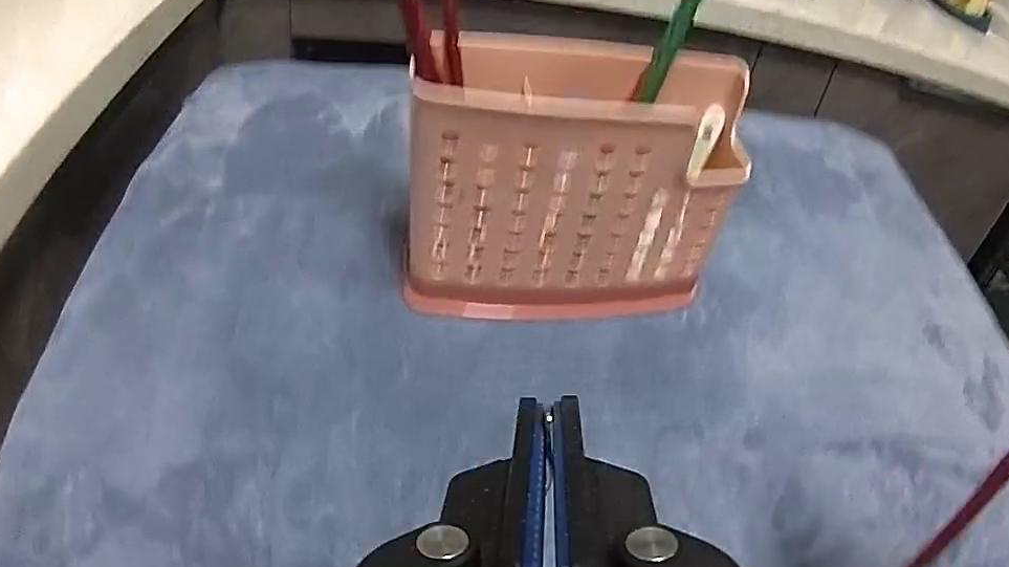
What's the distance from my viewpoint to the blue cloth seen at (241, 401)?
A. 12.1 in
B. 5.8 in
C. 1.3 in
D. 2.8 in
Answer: A
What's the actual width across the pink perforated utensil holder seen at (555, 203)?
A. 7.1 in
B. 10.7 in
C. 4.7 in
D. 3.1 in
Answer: A
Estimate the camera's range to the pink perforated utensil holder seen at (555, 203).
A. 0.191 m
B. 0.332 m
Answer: B
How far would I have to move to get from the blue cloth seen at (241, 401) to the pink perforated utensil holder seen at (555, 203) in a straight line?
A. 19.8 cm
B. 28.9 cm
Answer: A
